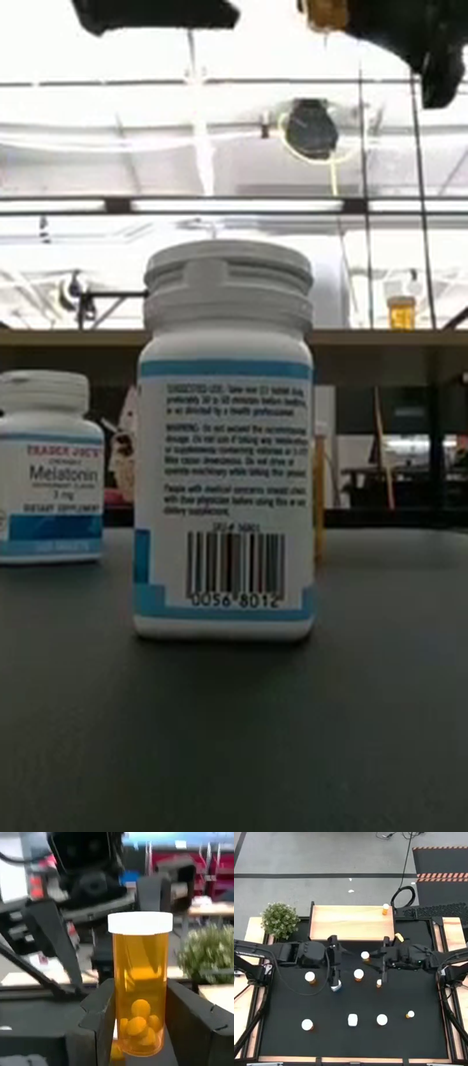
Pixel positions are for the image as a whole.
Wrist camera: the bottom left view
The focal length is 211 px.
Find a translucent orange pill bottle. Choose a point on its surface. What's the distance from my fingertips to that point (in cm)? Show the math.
Where the fingertips would meet: at (137, 985), depth: about 10.9 cm
Translucent orange pill bottle: at (140, 982), depth: about 8.5 cm
Ahead = object depth - fingertip depth = 8.5 - 10.9 = -2.4 cm
Right of the fingertips: about -0.1 cm
Down from the fingertips: about -0.5 cm
Distance = sqrt(ahead^2 + right^2 + down^2) = sqrt((-2.4)^2 + (-0.1)^2 + (-0.5)^2) = 2.5 cm
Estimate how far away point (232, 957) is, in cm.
47.5
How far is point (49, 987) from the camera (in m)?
0.602
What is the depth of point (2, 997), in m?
0.604
